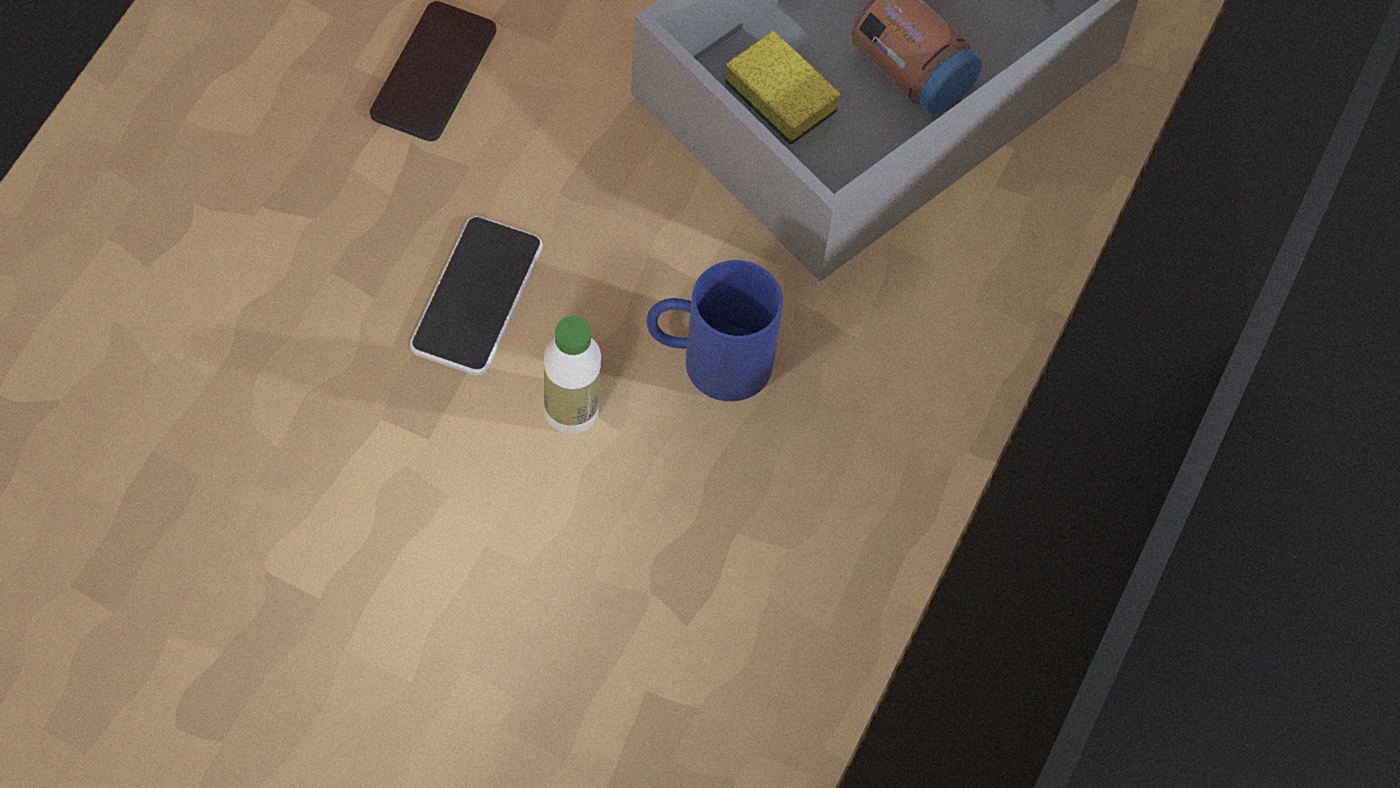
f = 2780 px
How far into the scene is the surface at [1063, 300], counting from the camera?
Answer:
8.1 ft
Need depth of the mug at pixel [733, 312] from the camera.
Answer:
7.9 ft
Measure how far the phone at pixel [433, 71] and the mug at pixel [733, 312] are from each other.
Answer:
1.2 ft
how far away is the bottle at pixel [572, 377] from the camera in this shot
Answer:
7.6 ft
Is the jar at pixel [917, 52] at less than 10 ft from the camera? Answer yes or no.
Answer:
yes
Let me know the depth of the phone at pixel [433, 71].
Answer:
8.4 ft
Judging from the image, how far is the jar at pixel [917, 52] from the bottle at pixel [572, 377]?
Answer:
1.5 ft
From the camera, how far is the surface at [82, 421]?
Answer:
7.8 ft
